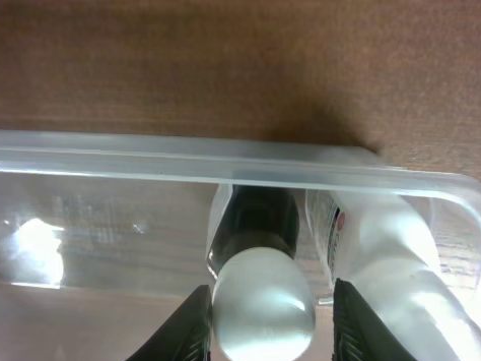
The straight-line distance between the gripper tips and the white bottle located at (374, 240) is 4.8cm.
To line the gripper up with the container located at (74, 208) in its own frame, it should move 12.6cm to the left and 3.7cm down.
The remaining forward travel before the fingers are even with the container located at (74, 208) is 12.1cm.
